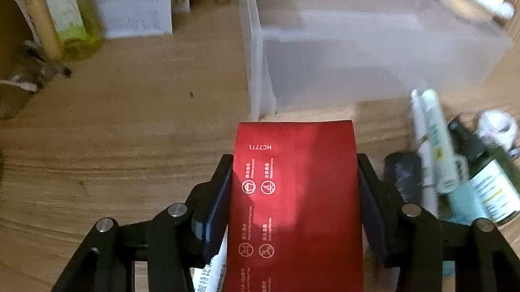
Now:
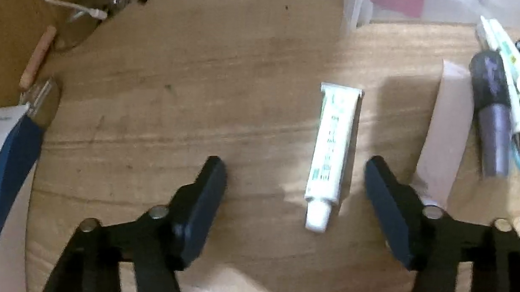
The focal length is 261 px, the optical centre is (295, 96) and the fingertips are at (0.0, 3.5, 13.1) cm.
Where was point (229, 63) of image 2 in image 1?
[130, 163]
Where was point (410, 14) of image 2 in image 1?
[325, 98]
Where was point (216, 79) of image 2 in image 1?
[118, 181]
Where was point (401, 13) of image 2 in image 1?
[314, 97]
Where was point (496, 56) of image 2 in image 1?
[411, 160]
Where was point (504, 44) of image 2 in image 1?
[433, 129]
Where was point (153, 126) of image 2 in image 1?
[71, 221]
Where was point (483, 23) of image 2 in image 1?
[413, 100]
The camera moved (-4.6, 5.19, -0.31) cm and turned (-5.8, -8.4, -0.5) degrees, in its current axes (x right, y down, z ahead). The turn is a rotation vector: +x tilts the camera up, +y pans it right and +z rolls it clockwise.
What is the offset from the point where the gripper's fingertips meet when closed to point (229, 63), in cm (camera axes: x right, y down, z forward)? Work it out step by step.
In image 1: (130, 163)
Lens distortion: too large to triangulate
Depth ~ 17.2 cm
Right of the camera ~ -4.5 cm
Down from the camera ~ -2.3 cm
From the fingertips = (right, down, depth) - fingertips = (-4.5, -2.3, 17.2) - (0.0, 3.5, 13.1) = (-4.5, -5.8, 4.1) cm
Between the fingers? no
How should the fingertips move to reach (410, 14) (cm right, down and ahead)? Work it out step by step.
In image 1: (325, 98)
Lens distortion: too large to triangulate
Depth ~ 19.6 cm
Right of the camera ~ 9.6 cm
Down from the camera ~ -6.8 cm
From the fingertips = (right, down, depth) - fingertips = (9.6, -6.8, 19.6) - (0.0, 3.5, 13.1) = (9.6, -10.3, 6.5) cm
Between the fingers? no
